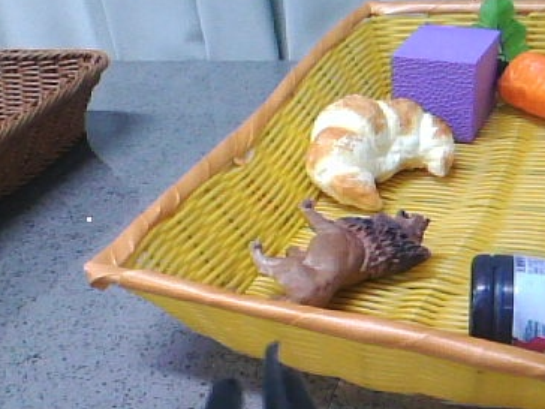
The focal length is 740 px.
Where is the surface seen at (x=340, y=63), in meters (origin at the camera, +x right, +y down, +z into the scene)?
(0.051, -0.106, 0.565)

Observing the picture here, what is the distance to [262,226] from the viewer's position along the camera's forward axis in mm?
441

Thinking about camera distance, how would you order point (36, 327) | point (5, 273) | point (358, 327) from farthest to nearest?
point (5, 273)
point (36, 327)
point (358, 327)

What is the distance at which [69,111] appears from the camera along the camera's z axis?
1.933 ft

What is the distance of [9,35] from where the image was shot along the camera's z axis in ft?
2.928

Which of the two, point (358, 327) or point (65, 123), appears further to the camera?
point (65, 123)

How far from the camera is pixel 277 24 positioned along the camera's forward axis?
0.777m

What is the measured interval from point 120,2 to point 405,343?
629 mm

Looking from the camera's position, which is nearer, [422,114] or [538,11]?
[422,114]

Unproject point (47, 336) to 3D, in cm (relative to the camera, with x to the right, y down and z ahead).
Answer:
(-12.6, 7.4, 40.6)

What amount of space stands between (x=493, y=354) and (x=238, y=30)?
1.870 ft

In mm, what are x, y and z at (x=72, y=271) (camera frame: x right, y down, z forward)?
(-127, 43, 462)

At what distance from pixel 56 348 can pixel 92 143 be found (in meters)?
0.278

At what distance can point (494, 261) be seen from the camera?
0.332m

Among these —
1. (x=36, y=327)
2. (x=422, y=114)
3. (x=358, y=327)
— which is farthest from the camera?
(x=422, y=114)

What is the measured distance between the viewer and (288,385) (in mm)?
106

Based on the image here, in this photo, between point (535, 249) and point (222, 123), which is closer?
point (535, 249)

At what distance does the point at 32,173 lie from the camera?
575 millimetres

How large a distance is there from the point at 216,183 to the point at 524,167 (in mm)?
212

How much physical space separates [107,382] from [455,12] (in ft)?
1.286

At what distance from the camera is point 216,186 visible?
1.400 feet

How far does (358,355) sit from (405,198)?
0.642 feet

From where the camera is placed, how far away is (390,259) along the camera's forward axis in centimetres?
38.8
